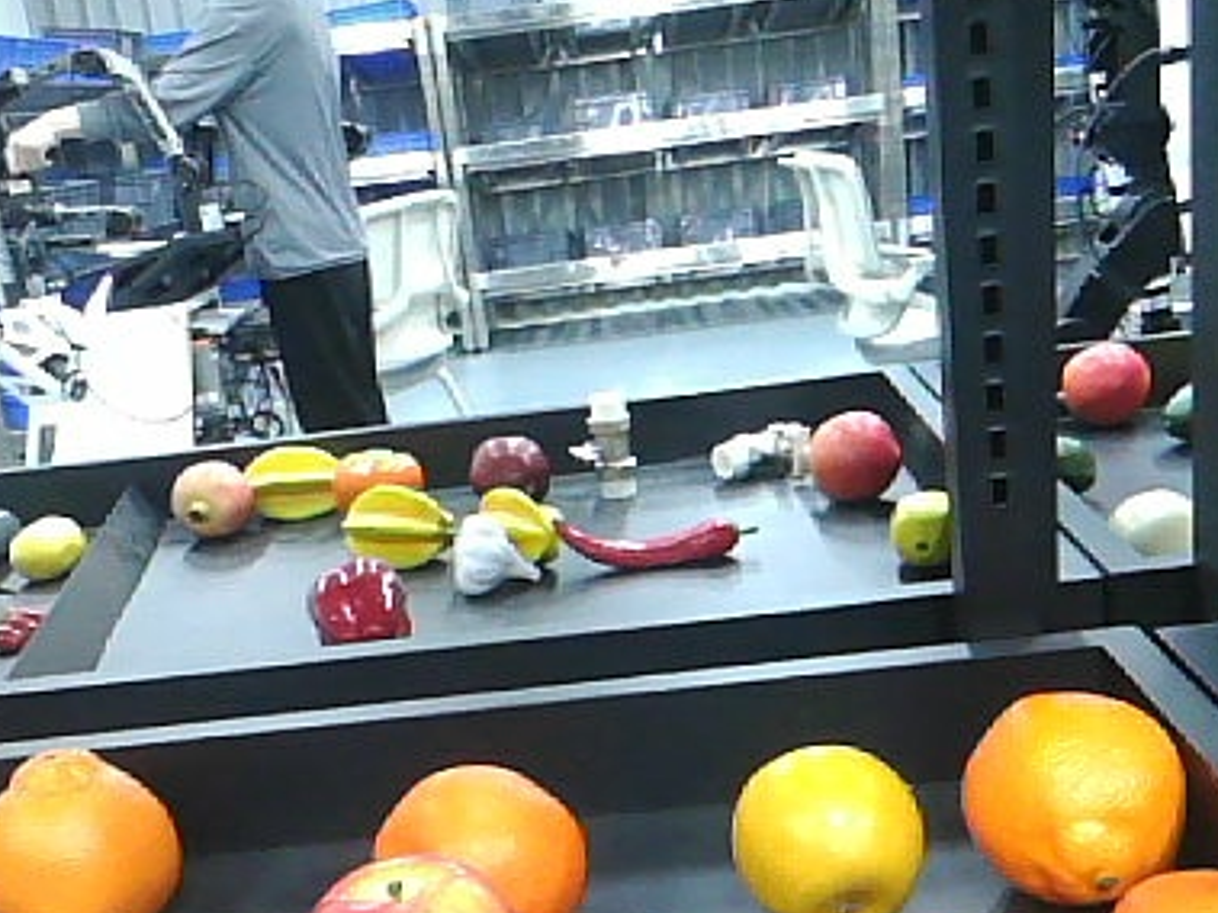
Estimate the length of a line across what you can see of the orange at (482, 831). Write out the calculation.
Physical span ≈ 9.0 cm
Endpoints: (403, 794), (586, 880)
Apparent span = √((586 - 403)² + (880 - 794)²) = 202 px
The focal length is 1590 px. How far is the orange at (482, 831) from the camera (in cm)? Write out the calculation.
Depth = focal length × physical span / apparent span = 1590 × 9.0 / 202 = 70.8 cm
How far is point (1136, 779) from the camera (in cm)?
66.9
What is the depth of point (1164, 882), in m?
0.581
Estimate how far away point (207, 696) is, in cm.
96.2
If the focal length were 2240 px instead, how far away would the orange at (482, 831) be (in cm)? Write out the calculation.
Depth = focal length × physical span / apparent span = 2240 × 9.0 / 202 = 99.8 cm
